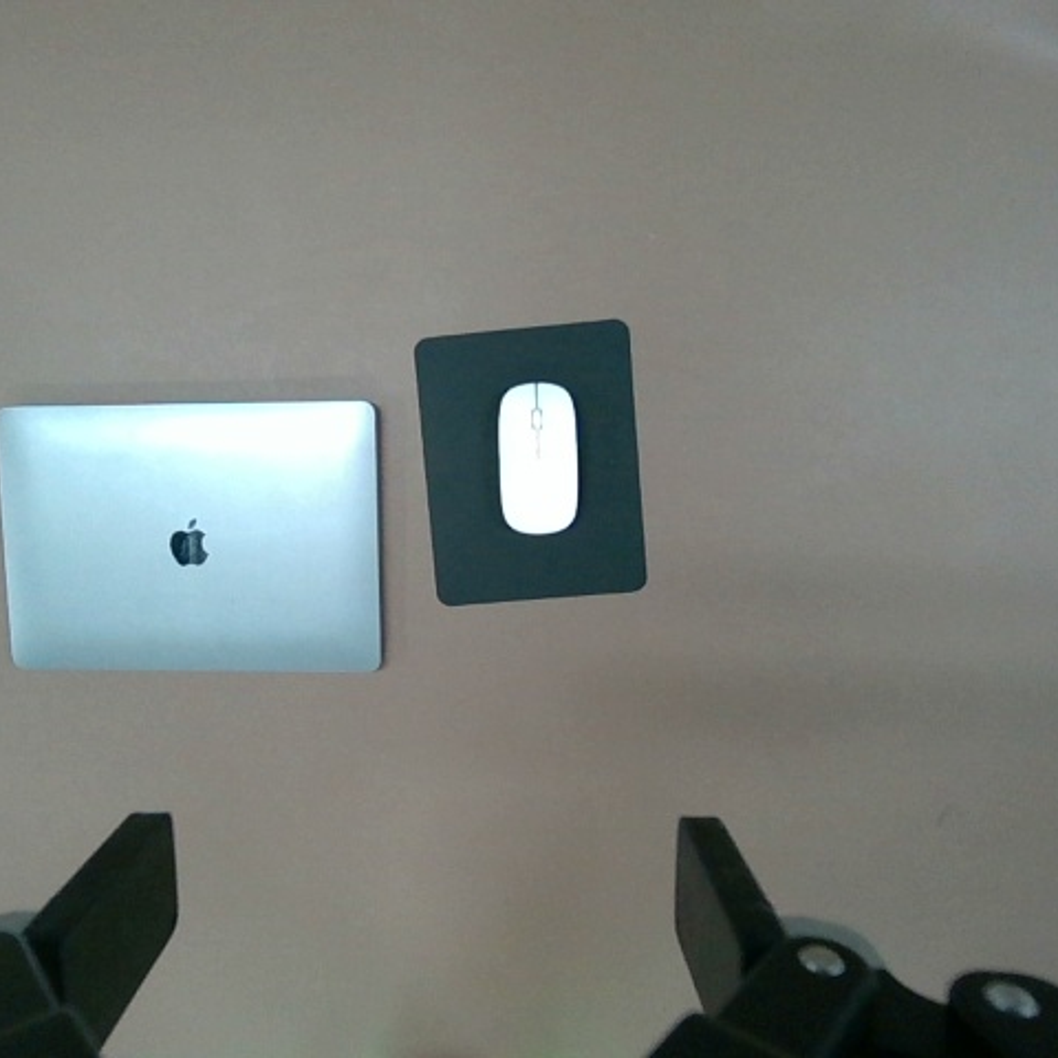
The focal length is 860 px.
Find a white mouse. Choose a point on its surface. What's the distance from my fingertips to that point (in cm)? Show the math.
Where the fingertips would meet: at (425, 861), depth ≈ 16.4 cm
White mouse: at (538, 439), depth ≈ 64.2 cm
Forward = object depth - fingertip depth = 64.2 - 16.4 = 47.8 cm
Right of the fingertips ≈ 5.5 cm
Down from the fingertips ≈ -13.6 cm
Straight-line distance = sqrt(forward^2 + right^2 + down^2) = sqrt(47.8^2 + 5.5^2 + (-13.6)^2) = 50.0 cm
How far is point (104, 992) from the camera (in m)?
0.127
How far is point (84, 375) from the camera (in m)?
0.670
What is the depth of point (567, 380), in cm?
65.1
